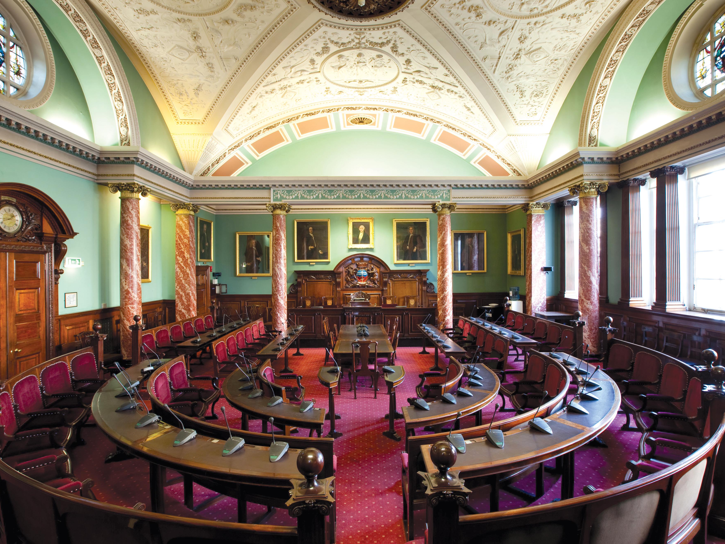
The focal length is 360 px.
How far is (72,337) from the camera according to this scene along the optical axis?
27.2 feet

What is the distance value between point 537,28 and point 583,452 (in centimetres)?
880

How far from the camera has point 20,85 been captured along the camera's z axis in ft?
23.9

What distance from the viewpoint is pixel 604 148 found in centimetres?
886

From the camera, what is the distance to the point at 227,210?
1519cm

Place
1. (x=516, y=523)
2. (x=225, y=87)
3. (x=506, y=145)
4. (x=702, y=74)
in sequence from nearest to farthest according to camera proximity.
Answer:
(x=516, y=523)
(x=702, y=74)
(x=225, y=87)
(x=506, y=145)

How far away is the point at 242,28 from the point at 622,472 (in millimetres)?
10576

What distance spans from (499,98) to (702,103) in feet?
14.9

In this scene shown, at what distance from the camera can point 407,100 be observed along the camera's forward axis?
1140cm

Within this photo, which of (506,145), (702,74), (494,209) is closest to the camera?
(702,74)

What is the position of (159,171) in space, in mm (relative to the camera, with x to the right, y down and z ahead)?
(-5464, -2726, 9829)

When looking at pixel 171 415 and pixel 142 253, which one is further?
pixel 142 253

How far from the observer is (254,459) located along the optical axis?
284cm

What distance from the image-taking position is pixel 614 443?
4.81 meters

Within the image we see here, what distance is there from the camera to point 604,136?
29.6 ft

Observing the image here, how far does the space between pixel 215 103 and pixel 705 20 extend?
38.2 feet

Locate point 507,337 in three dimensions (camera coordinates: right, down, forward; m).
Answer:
(3.14, 1.41, 7.69)

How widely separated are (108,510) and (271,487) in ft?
3.93

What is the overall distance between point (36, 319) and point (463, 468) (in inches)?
347

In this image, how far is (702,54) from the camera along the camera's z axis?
24.4ft

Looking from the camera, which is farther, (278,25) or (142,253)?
(142,253)

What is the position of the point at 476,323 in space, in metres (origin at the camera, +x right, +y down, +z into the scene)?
(3.09, 1.41, 9.66)

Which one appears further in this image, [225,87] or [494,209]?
[494,209]
